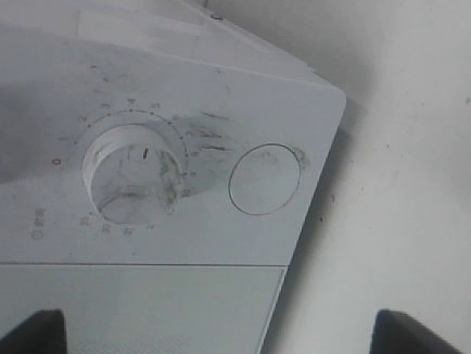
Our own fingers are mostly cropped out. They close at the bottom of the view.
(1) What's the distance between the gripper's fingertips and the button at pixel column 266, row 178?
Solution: The button at pixel column 266, row 178 is 134 mm away.
